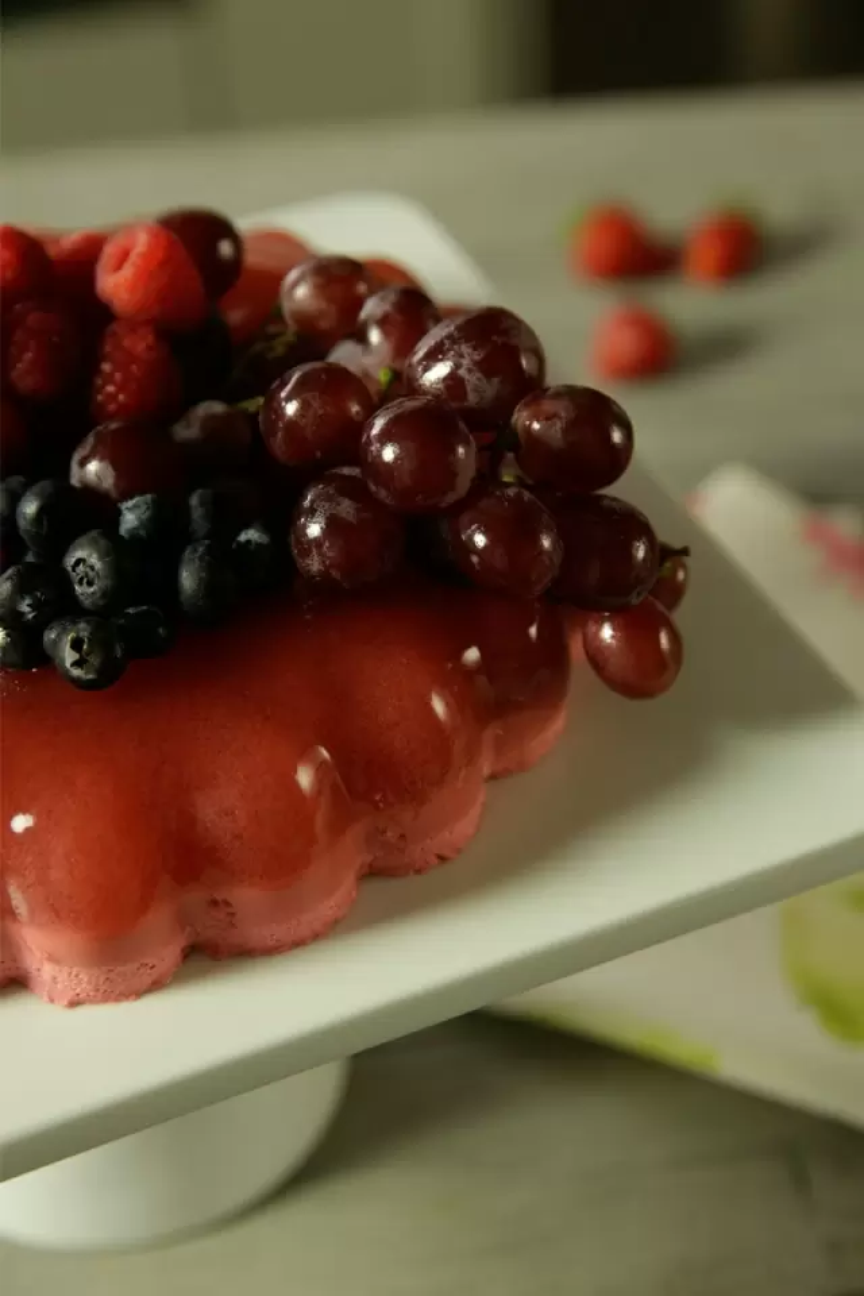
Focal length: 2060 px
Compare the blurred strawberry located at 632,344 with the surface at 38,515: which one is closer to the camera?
surface at 38,515
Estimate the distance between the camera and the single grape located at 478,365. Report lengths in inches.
13.7
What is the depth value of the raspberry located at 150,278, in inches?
14.3
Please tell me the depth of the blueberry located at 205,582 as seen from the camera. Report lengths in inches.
13.2
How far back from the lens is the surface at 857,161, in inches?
29.7
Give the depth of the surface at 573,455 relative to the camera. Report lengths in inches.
13.6
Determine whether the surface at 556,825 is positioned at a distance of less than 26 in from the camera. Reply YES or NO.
YES
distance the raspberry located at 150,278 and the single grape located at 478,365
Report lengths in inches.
2.4
